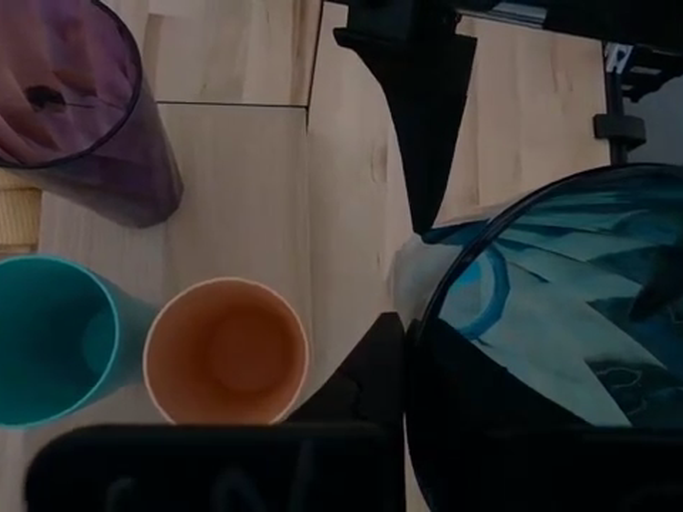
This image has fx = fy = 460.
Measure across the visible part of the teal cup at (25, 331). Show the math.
Actual size: about 7.5 cm
Edge pixels: (25, 256), (25, 425)
Apparent size = 425 - 256 = 169 px
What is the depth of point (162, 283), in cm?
34.1
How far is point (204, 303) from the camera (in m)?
0.248
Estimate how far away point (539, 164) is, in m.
0.473
